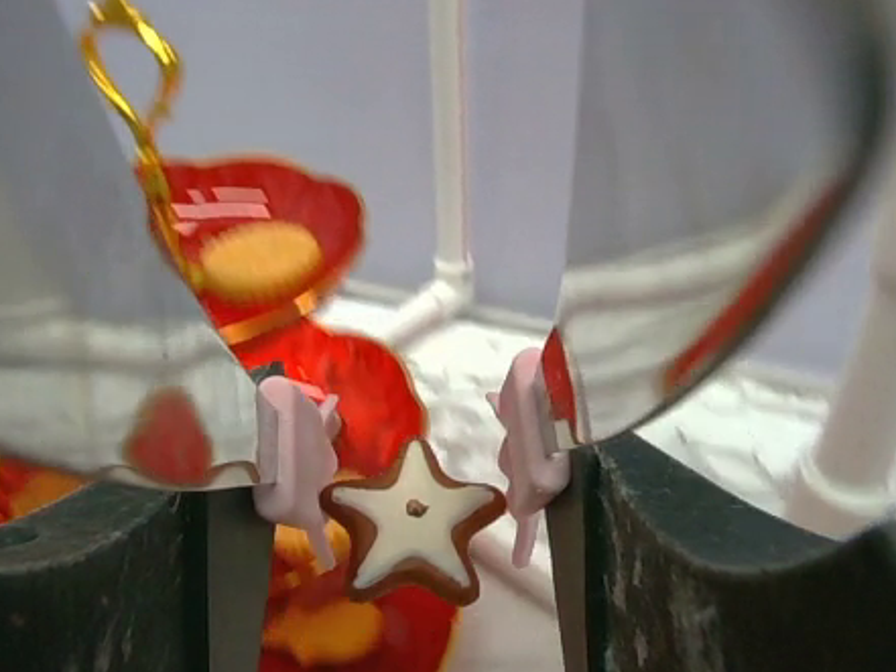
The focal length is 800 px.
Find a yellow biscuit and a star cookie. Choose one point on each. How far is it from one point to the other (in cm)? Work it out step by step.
Yellow biscuit: pixel (254, 262), depth ≈ 31.6 cm
Star cookie: pixel (395, 555), depth ≈ 13.7 cm
Difference across the image ≈ 8.7 cm
Depth difference = 31.6 - 13.7 = 17.9 cm
Total distance = sqrt(difference across the image^2 + depth difference^2) = sqrt(8.7^2 + 17.9^2) = 19.9 cm
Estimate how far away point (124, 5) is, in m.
0.262
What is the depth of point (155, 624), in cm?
8.6
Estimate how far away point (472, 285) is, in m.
0.698
